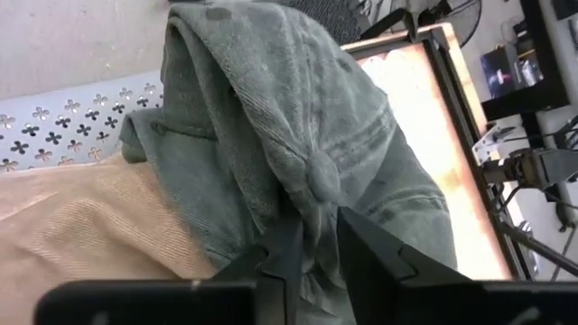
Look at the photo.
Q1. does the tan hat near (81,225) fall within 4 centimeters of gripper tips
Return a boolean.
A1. False

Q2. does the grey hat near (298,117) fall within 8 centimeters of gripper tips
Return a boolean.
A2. True

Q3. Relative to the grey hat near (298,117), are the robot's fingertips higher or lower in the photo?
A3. Lower

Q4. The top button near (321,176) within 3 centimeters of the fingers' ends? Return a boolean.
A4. True

